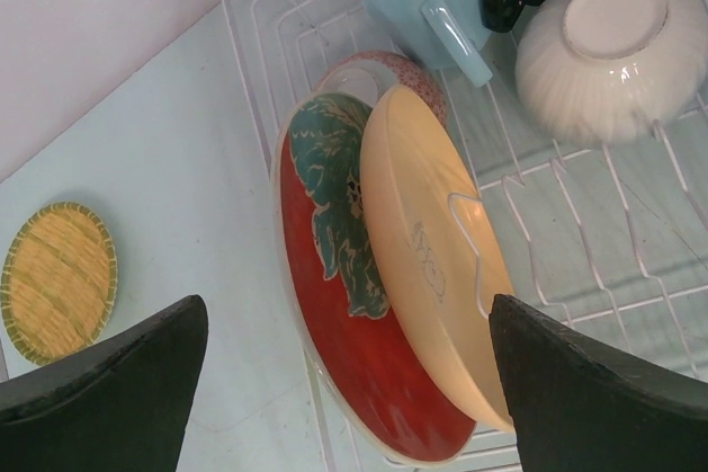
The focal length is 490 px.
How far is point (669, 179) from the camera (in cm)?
33.4
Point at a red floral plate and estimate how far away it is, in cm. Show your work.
Position in the image: (399, 409)
Opposite edges: (299, 106), (417, 464)
Apparent size = sqrt((417 - 299)^2 + (464 - 106)^2) = 377 px
True size: about 17.8 cm
Depth = focal length * true size / apparent size = 490 * 17.8 / 377 = 23.1 cm
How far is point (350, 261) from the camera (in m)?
0.263
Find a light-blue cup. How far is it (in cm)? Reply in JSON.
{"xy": [426, 8], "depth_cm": 30.2}
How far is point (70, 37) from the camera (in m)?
0.478
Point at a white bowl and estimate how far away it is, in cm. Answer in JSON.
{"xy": [615, 49], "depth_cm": 27.3}
